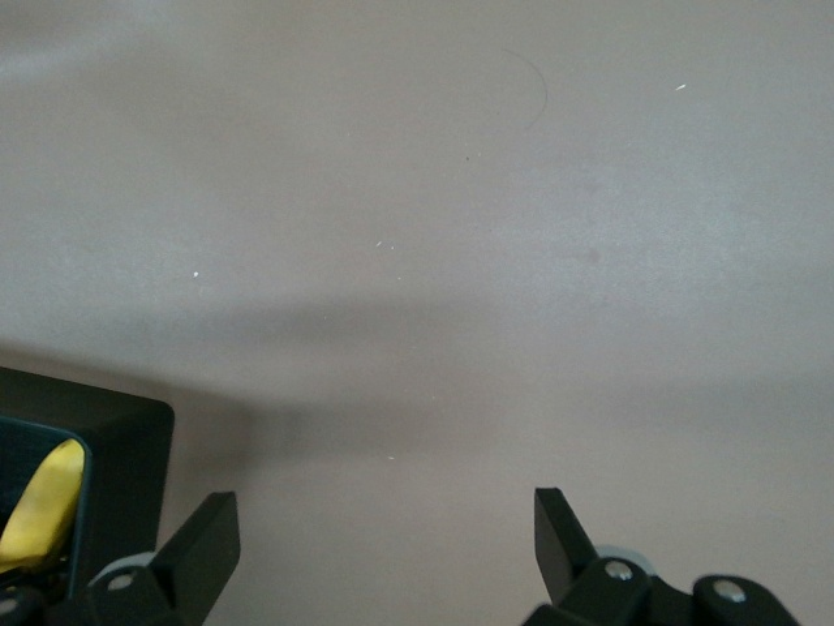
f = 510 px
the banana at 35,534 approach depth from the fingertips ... 16 cm
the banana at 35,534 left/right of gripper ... left
